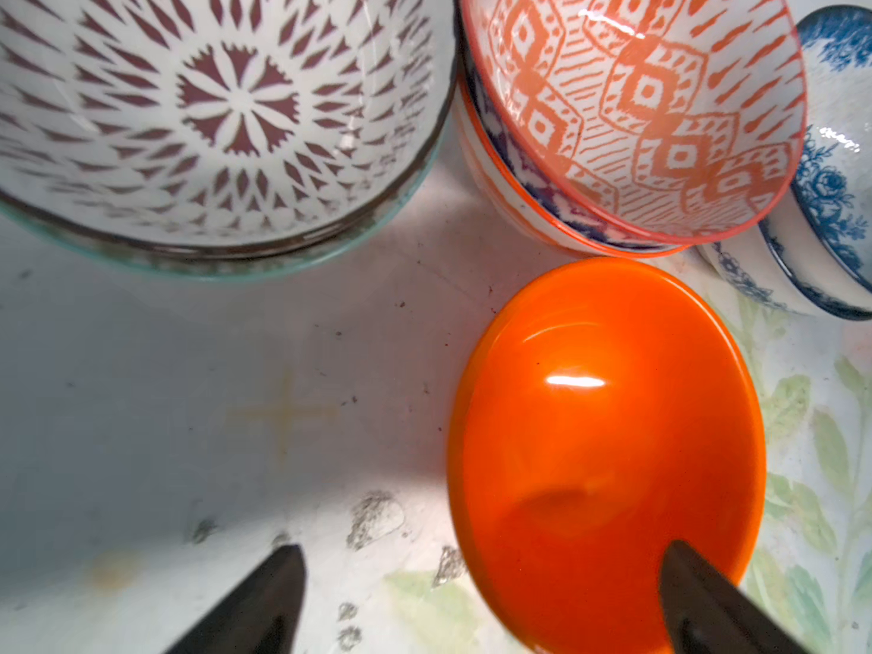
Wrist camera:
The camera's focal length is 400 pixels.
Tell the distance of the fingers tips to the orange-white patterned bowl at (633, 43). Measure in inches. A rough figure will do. 7 in
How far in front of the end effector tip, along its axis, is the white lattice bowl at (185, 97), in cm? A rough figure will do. 7 cm
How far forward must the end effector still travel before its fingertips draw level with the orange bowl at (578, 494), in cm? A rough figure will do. 4 cm
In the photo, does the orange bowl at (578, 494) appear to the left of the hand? No
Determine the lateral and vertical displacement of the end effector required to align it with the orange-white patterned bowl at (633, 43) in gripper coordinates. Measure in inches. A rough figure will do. Right 2 in; up 4 in
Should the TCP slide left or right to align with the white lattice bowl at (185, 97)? Left
